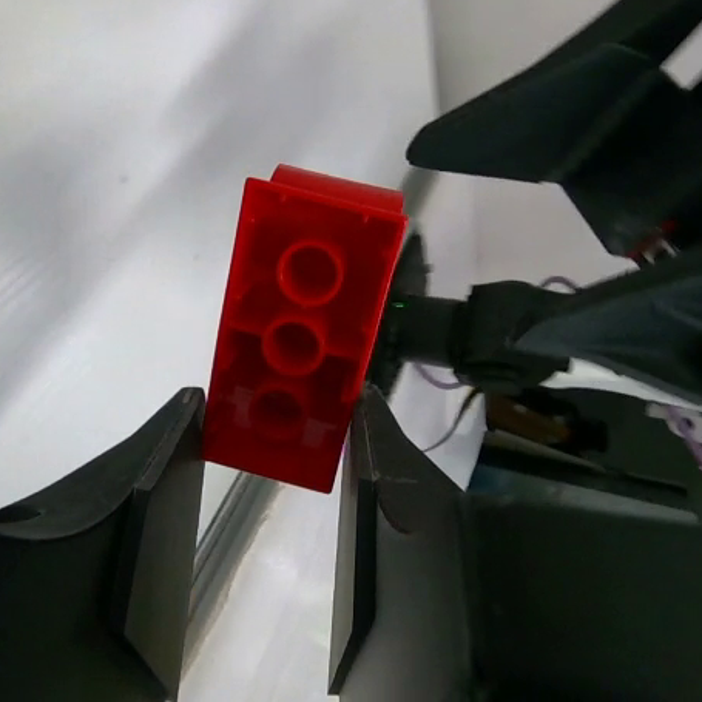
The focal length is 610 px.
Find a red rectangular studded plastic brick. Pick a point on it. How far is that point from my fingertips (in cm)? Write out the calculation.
Where the fingertips would meet: pixel (254, 405), depth ≈ 14.9 cm
Red rectangular studded plastic brick: pixel (318, 238), depth ≈ 11.6 cm
Forward = object depth − fingertip depth = 11.6 − 14.9 = -3.3 cm
Right of the fingertips ≈ 1.4 cm
Down from the fingertips ≈ -3.5 cm
Straight-line distance = √(forward² + right² + down²) = √((-3.3)² + 1.4² + (-3.5)²) = 5.0 cm
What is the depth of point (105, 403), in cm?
26.9
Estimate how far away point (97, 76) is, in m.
0.241
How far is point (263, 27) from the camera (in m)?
0.335
